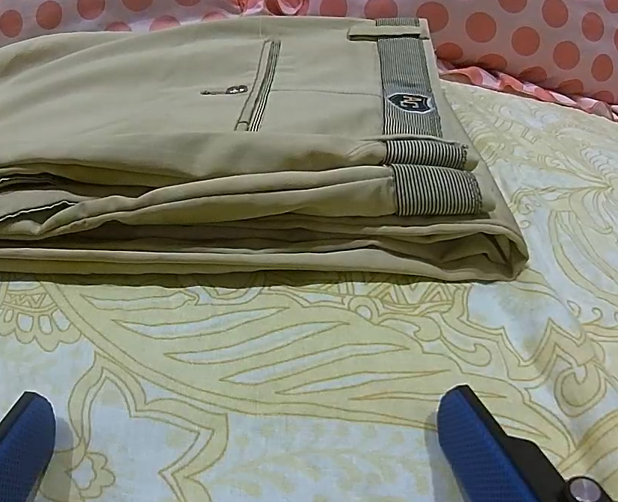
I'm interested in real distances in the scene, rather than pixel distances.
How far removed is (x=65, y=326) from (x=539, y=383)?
145 millimetres

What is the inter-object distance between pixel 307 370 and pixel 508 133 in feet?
0.732

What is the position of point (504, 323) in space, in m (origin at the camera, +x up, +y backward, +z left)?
(-0.023, -0.141, -0.065)

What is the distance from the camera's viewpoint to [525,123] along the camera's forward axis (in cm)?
28.9

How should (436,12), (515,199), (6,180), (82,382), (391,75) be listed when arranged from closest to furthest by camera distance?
1. (82,382)
2. (6,180)
3. (515,199)
4. (391,75)
5. (436,12)

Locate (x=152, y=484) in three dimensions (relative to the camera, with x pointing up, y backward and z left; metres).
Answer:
(-0.054, -0.092, 0.035)

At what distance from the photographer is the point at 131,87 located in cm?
23.0

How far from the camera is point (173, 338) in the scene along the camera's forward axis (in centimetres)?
12.7

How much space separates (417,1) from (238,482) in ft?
1.224

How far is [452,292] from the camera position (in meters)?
0.151

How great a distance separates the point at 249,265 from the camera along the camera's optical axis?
146 millimetres

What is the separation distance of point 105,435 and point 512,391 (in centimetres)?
11.2

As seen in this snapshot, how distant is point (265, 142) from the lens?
154mm

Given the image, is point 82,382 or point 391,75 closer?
point 82,382

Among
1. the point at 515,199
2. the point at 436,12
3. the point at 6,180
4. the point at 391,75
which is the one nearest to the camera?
the point at 6,180

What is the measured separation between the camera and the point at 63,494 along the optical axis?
0.085m

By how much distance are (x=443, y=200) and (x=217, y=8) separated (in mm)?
311

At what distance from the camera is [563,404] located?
0.113m

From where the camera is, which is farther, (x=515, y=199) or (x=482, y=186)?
(x=515, y=199)

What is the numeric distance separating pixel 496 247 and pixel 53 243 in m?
0.158

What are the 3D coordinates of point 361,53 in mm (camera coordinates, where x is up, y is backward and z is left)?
(121, -263, -35)

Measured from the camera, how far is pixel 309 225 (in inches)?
5.99

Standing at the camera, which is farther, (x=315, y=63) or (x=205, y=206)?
(x=315, y=63)
